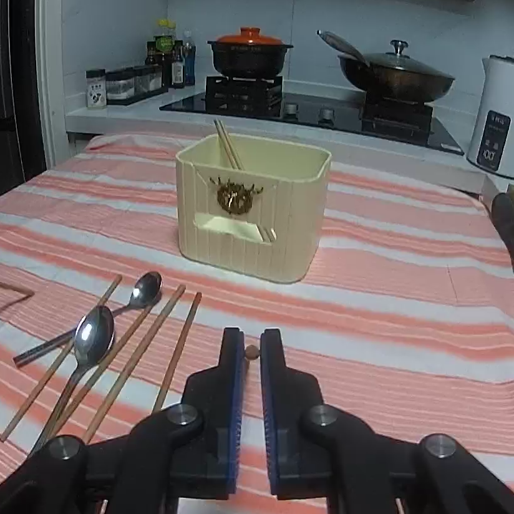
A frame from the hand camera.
Question: For the cream utensil box, is its width over 20cm? (yes/no)
Answer: no

Question: From where this photo was taken, how far away is the kettle?
Answer: roughly 59.7cm

Question: Is the cream utensil box or the pot the nearer one?
Answer: the cream utensil box

